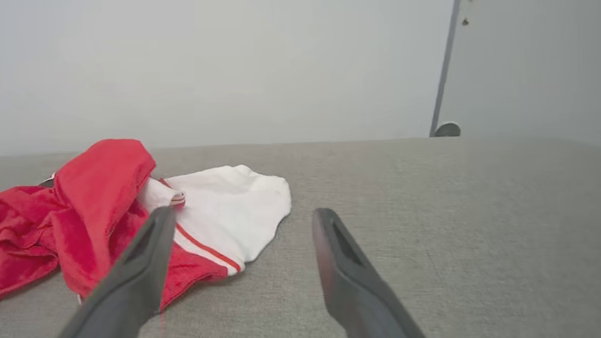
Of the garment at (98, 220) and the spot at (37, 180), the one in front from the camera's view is the garment at (98, 220).
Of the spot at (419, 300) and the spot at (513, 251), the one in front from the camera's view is the spot at (419, 300).
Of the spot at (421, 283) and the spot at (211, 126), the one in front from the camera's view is the spot at (421, 283).
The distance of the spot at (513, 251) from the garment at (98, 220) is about 30.7 centimetres.
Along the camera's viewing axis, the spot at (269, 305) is 24.5 centimetres out.
